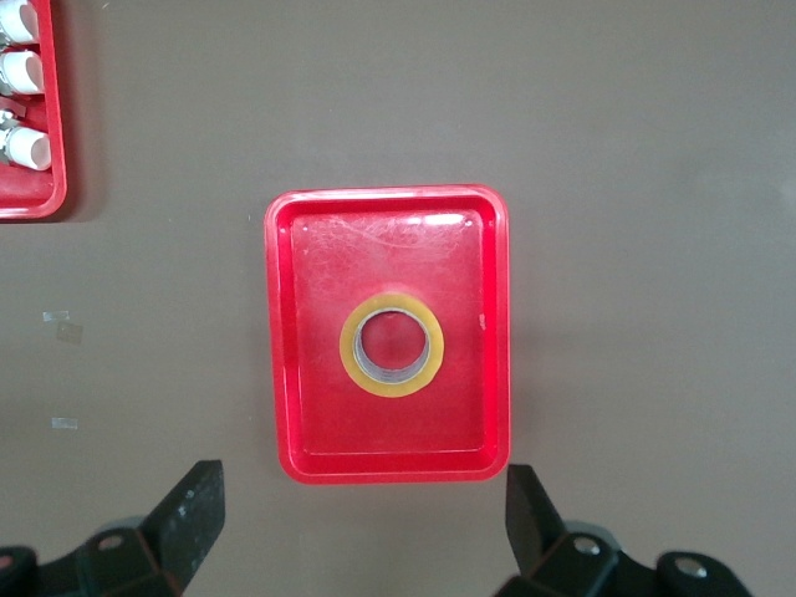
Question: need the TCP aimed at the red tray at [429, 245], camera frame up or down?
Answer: up

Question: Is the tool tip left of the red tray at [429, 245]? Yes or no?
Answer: yes

